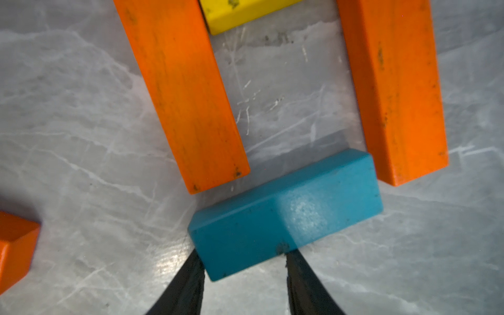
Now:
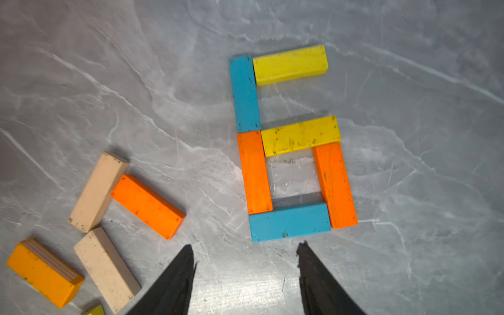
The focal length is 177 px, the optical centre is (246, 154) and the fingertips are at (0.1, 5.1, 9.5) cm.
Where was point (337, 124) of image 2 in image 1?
out of view
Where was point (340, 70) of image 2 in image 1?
out of view
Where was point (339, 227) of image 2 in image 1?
[407, 180]
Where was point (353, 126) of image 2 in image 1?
out of view
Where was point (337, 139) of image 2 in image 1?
out of view
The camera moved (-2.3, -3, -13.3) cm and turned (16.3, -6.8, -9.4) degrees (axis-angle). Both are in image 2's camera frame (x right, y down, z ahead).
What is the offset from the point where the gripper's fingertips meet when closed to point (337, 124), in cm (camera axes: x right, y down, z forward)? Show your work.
In image 1: out of view, so can't triangulate
Depth by eye: about 21.3 cm
Right of the camera: about 10.9 cm
Down from the camera: about -3.3 cm
From the fingertips = (right, down, depth) - fingertips = (10.9, -3.3, 21.3) - (0.1, 5.1, 9.5) = (10.8, -8.4, 11.8) cm
Is that point where the fingertips would close? no
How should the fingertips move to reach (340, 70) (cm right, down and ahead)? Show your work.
In image 1: out of view, so can't triangulate
Depth by eye: about 23.2 cm
Right of the camera: about 12.3 cm
Down from the camera: about -10.2 cm
From the fingertips = (right, down, depth) - fingertips = (12.3, -10.2, 23.2) - (0.1, 5.1, 9.5) = (12.2, -15.3, 13.7) cm
Is that point where the fingertips would close? no
